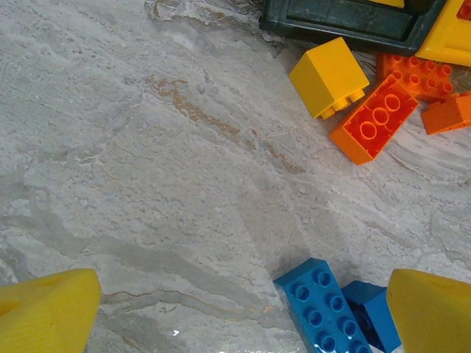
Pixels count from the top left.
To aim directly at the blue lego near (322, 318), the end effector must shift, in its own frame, down.
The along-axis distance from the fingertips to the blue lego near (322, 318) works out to 4.6 cm.
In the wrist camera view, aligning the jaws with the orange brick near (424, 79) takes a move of 14.9 cm to the right and 4.3 cm up.
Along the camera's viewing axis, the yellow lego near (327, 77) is 18.8 cm out.
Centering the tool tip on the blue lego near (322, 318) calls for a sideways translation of 4.6 cm to the right.
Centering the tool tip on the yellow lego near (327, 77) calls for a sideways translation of 5.5 cm to the right.
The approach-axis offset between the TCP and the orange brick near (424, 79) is 17.9 cm.
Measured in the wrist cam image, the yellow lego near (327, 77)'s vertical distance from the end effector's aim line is 4.9 cm up.
